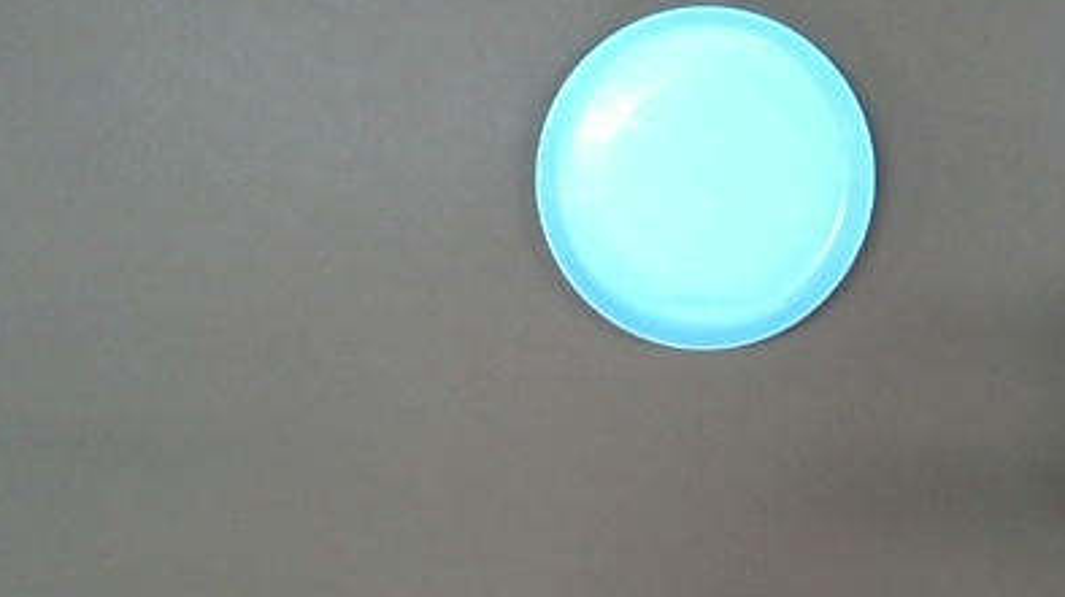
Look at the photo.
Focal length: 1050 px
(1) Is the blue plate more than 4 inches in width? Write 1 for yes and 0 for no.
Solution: 1
